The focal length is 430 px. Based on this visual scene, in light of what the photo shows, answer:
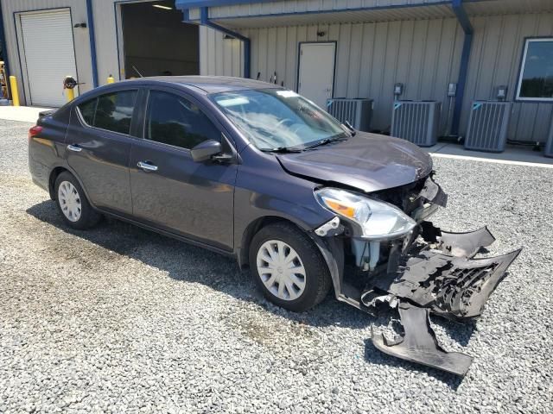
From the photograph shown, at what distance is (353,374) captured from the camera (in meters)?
2.50

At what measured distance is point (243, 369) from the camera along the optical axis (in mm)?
2529

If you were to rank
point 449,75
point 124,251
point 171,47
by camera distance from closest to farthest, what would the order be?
1. point 124,251
2. point 449,75
3. point 171,47

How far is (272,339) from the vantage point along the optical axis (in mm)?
2814

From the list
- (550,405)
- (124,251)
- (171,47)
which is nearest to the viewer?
(550,405)

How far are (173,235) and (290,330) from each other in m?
1.43

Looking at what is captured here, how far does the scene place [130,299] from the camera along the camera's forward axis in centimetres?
327

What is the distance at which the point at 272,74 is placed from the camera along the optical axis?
12789 millimetres

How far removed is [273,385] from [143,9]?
19.3 meters

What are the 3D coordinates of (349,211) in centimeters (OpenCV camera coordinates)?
(48, 3, 279)

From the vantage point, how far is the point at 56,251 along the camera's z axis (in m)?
4.11

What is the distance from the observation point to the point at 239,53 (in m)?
13.3

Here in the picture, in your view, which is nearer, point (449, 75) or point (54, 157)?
point (54, 157)

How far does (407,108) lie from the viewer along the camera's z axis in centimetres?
973

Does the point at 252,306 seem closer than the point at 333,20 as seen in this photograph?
Yes

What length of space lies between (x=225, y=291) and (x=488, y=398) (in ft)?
6.31

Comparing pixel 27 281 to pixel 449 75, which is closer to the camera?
pixel 27 281

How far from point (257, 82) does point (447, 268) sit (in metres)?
2.48

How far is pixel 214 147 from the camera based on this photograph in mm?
3164

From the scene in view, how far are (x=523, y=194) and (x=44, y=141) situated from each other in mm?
6238

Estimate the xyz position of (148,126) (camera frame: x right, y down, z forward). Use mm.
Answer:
(-1139, -717, 3809)

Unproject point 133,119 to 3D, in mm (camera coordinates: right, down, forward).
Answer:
(-1308, -802, 3926)

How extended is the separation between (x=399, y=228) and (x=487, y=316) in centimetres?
95
